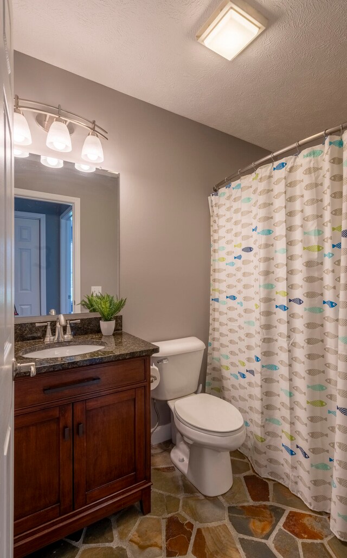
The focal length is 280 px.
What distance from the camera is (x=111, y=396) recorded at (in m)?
1.37

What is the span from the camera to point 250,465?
6.23 ft

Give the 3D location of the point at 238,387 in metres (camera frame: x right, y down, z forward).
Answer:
(0.48, 0.80, 2.04)

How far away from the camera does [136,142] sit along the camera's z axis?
77.8 inches

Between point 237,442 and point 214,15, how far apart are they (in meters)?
2.15

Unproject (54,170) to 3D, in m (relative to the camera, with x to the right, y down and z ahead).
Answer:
(-0.73, -0.67, 1.68)

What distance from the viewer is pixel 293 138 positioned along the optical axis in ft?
8.27

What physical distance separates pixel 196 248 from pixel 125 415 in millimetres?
1361

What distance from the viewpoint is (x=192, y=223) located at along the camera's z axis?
2.26 meters

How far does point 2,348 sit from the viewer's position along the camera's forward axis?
0.55 m

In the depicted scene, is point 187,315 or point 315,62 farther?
point 187,315

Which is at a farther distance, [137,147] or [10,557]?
[137,147]

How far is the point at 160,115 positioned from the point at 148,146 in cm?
28

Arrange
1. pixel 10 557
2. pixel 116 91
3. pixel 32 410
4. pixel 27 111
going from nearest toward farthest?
1. pixel 10 557
2. pixel 32 410
3. pixel 27 111
4. pixel 116 91

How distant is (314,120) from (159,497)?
2910mm

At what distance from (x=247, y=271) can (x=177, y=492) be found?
146 centimetres

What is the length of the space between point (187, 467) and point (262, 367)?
788mm

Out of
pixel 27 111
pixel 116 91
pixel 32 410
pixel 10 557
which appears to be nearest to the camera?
pixel 10 557

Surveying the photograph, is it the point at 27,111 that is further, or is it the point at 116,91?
the point at 116,91

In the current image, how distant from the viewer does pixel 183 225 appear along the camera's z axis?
2207 millimetres

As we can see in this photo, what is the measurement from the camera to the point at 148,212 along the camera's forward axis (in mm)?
2029

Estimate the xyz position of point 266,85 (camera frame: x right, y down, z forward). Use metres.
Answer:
(0.61, -1.27, 1.81)

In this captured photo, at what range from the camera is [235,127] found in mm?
2320
